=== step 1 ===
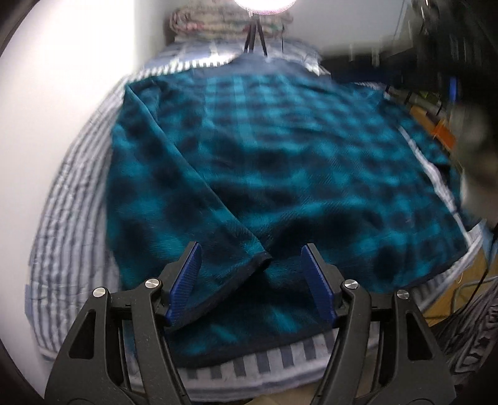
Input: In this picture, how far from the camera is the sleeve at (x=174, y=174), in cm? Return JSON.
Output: {"estimate_cm": 20.9}
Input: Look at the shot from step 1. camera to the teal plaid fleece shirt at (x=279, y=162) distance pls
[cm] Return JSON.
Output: {"estimate_cm": 24.3}
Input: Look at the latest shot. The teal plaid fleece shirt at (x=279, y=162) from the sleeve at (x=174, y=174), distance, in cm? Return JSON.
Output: {"estimate_cm": 13.1}
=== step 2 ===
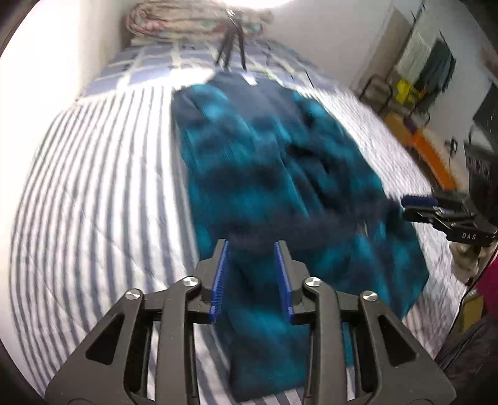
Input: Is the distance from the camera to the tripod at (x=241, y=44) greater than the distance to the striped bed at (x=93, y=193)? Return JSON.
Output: {"estimate": true}
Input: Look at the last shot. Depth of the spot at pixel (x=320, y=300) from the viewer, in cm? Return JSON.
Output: {"estimate_cm": 6.6}
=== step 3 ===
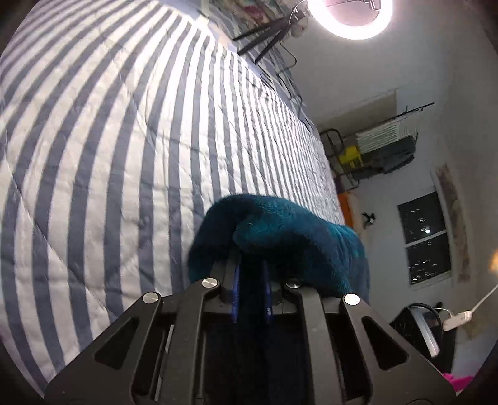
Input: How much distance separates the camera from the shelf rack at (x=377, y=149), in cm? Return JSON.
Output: {"estimate_cm": 209.4}
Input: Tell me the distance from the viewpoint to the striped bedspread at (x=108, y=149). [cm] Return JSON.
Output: {"estimate_cm": 9.2}
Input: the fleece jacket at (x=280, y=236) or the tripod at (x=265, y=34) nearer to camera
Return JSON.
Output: {"estimate": "fleece jacket"}
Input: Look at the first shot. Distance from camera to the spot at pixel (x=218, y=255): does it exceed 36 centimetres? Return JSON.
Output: {"estimate": false}
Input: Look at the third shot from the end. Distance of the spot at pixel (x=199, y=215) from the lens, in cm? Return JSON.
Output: {"estimate_cm": 18.3}
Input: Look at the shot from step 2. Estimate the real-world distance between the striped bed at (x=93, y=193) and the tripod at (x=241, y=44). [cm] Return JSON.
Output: {"estimate_cm": 54.0}
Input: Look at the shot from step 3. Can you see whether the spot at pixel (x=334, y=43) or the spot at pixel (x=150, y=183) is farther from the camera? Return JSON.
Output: {"estimate": "spot at pixel (x=334, y=43)"}
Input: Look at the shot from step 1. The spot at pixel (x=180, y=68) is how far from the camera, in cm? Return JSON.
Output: {"estimate_cm": 48.3}
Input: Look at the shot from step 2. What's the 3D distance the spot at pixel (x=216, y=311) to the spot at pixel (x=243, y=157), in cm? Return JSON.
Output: {"estimate_cm": 16.1}
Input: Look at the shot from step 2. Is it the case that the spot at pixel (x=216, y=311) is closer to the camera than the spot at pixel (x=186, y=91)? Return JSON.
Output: {"estimate": true}
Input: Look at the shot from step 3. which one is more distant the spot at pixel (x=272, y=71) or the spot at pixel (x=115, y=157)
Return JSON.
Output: {"estimate": "spot at pixel (x=272, y=71)"}
